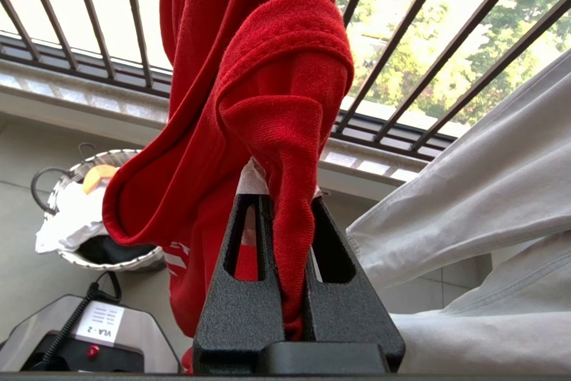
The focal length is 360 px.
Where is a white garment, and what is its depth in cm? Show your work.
Location: (76, 224)
Edge pixels: (71, 183), (71, 251)
Apparent size = 251 - 183 = 68 px
Physical size ~ 19.3 cm
Depth = focal length * physical size / apparent size = 360 * 19.3 / 68 = 102.2 cm
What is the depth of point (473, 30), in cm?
74.4
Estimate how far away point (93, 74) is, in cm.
111.1
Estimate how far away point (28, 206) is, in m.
1.30
